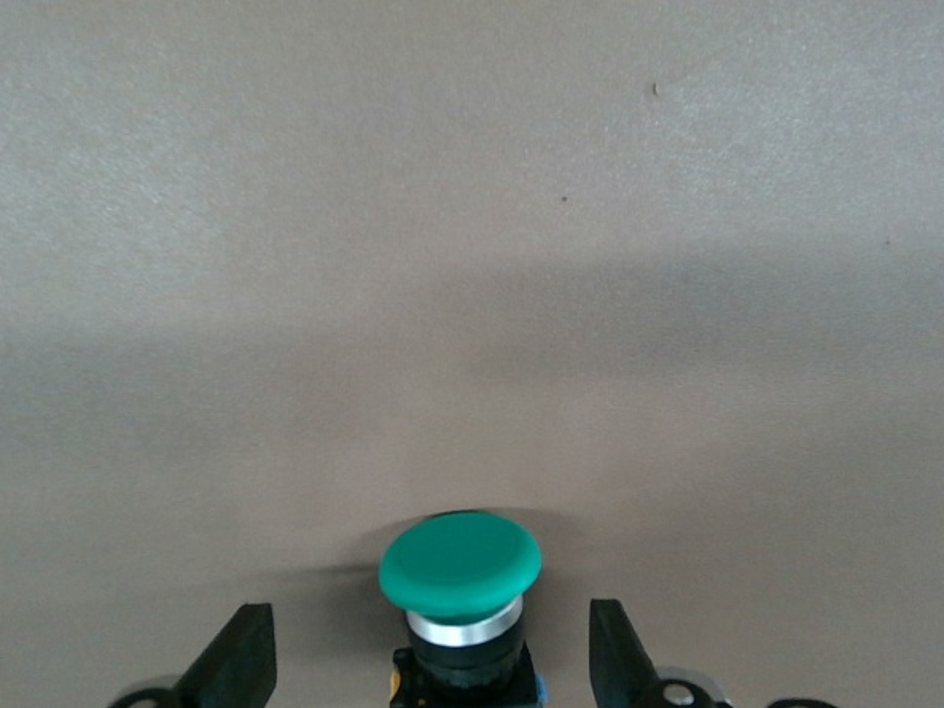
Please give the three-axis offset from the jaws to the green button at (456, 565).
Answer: right: 0.6 cm, then up: 2.2 cm, then back: 1.7 cm
